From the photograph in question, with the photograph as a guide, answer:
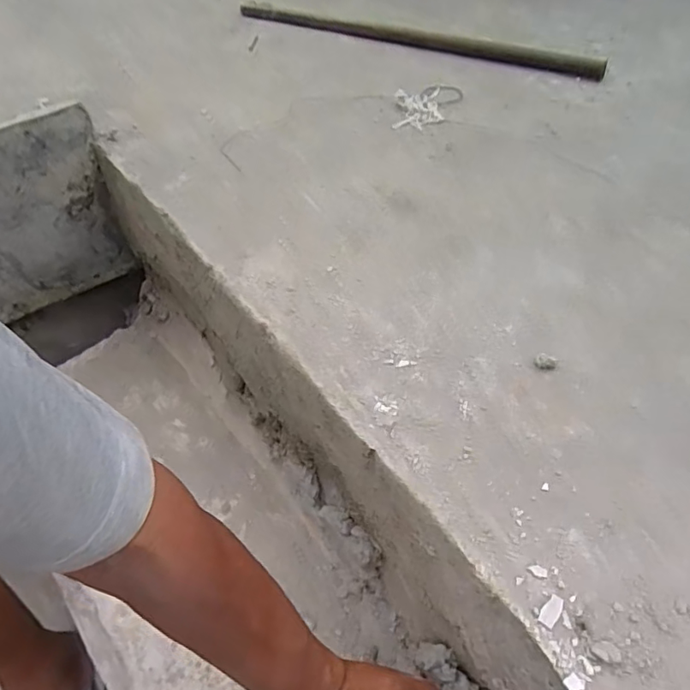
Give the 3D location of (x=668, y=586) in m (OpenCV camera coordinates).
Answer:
(0.207, 0.155, 0.313)

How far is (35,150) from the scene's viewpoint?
25.59 inches

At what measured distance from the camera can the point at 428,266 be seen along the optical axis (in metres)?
0.524

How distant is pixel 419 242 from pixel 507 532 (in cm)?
31.7

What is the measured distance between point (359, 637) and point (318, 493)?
0.494 feet

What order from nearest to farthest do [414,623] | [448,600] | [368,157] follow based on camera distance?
1. [448,600]
2. [414,623]
3. [368,157]

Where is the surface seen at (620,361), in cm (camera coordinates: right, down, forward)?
(23.5, 1.5, 43.3)

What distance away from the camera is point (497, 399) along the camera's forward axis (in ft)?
1.359

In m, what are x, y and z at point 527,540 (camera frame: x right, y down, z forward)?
(0.122, 0.131, 0.334)

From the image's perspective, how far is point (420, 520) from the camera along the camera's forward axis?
1.172ft

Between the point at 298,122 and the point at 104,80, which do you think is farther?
the point at 104,80

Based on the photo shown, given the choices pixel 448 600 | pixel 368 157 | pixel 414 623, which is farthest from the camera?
pixel 368 157

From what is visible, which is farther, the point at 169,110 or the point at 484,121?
the point at 169,110

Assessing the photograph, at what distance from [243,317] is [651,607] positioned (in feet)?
1.279

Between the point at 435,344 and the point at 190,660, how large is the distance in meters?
0.397

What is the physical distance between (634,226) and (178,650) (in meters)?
0.646

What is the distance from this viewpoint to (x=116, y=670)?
52.1 cm

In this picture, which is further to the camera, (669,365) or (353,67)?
(353,67)

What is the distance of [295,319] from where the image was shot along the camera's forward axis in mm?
477

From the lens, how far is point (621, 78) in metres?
0.777

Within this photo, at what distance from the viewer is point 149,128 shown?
71.0 cm

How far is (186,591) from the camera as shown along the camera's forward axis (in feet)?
0.946

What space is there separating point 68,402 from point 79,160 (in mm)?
541
